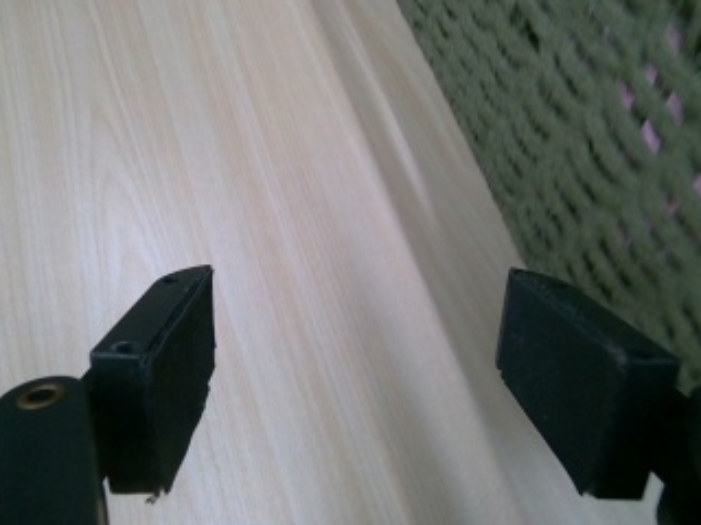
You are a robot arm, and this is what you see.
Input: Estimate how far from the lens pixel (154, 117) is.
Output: 0.236 metres
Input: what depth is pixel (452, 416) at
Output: 0.191 metres
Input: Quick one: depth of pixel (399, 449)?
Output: 0.188 metres
